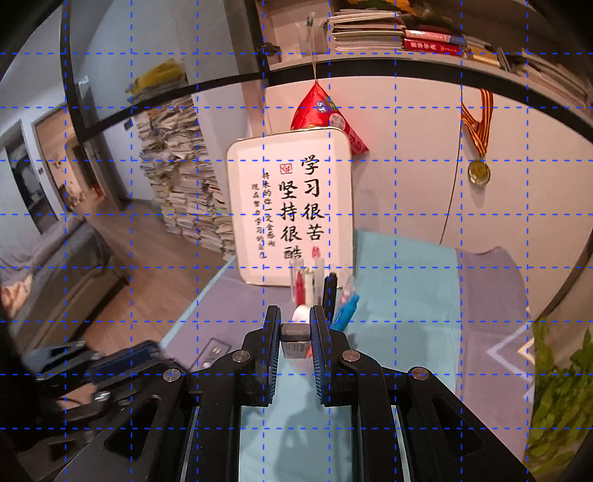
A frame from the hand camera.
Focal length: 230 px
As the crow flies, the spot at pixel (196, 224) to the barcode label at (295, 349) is 133.9 cm.
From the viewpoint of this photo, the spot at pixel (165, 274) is 127.9 cm away.
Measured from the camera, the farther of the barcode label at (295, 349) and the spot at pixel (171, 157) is the spot at pixel (171, 157).
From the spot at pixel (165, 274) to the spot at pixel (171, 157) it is 71.8 cm.
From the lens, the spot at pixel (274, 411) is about 22.8 cm away.
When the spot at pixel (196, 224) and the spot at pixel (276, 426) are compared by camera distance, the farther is the spot at pixel (196, 224).
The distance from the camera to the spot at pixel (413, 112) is 39.5 cm.
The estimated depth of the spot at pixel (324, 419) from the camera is 21.3 cm.
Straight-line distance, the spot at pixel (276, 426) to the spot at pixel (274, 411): 2.0 cm.
